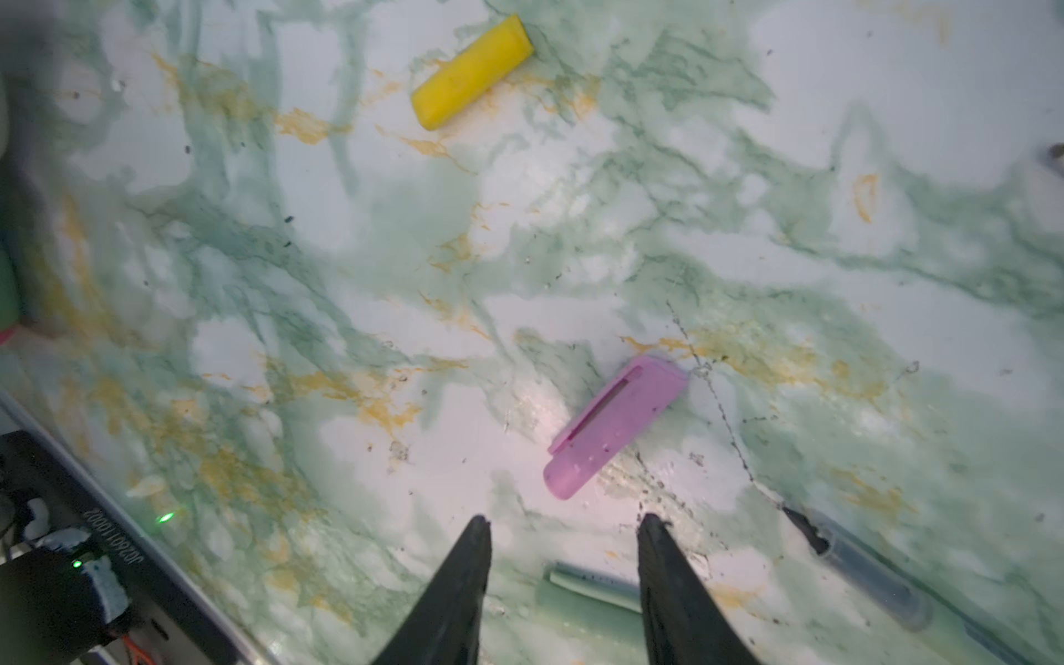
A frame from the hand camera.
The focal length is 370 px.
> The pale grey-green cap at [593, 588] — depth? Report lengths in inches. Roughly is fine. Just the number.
5
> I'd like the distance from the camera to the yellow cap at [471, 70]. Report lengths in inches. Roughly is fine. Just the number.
5
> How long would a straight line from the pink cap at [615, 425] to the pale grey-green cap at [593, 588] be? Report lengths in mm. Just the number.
64
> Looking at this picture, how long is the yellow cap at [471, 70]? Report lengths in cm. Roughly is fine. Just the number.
4
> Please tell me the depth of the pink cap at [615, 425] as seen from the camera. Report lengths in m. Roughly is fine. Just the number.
0.12
